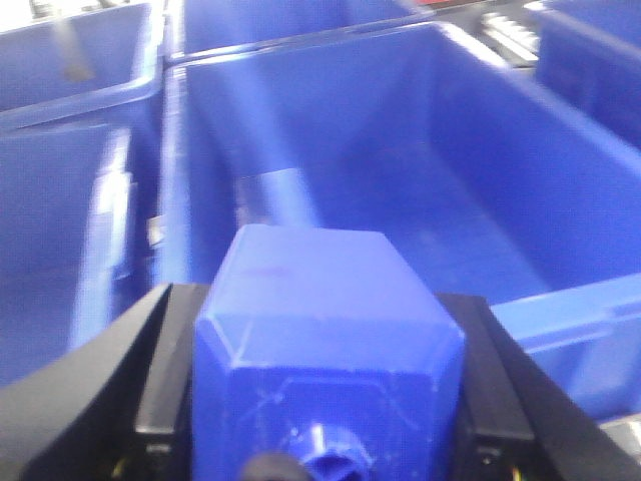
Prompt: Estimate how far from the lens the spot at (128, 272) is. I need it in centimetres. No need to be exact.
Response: 35

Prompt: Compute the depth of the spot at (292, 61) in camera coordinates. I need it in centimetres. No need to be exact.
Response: 62

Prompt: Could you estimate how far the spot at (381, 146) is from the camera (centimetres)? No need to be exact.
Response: 70

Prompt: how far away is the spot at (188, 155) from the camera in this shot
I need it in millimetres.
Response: 441

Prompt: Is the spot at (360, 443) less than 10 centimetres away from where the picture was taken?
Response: Yes

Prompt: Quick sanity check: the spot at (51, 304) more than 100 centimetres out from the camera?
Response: No

